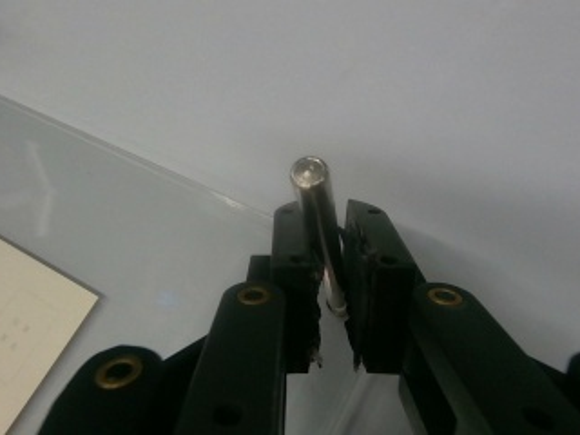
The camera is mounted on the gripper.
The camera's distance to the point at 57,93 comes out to 8 in.
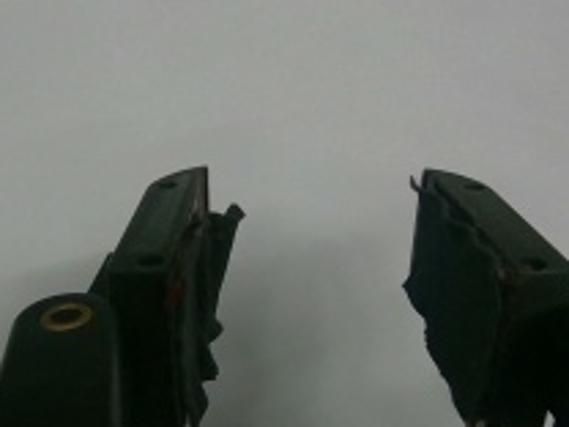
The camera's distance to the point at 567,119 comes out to 8 in.
